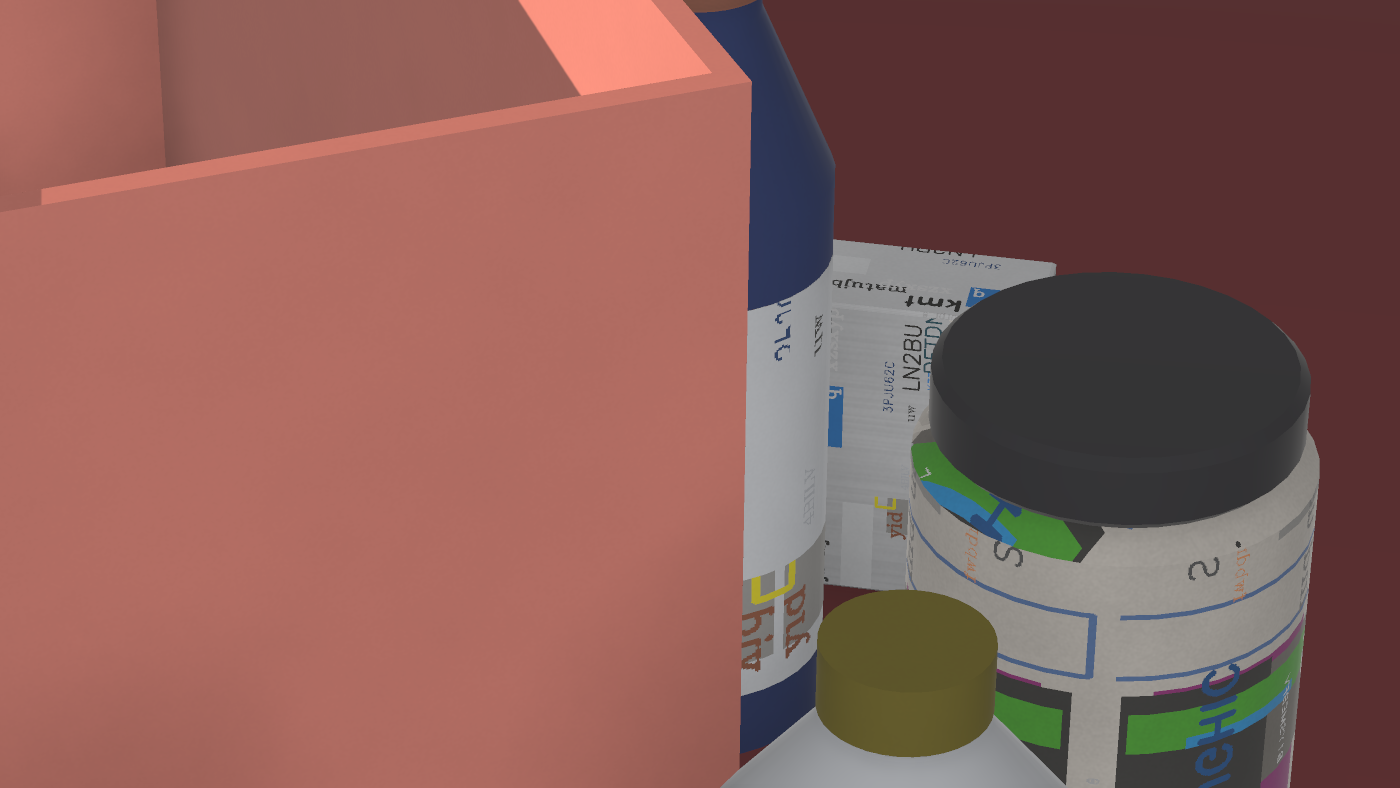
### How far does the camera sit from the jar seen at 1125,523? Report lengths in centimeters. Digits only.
82.8

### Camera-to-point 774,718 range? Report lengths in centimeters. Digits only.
97.1

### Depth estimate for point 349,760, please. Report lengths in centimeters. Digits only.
79.7

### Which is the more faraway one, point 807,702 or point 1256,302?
point 1256,302

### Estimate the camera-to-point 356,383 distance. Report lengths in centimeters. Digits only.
75.8

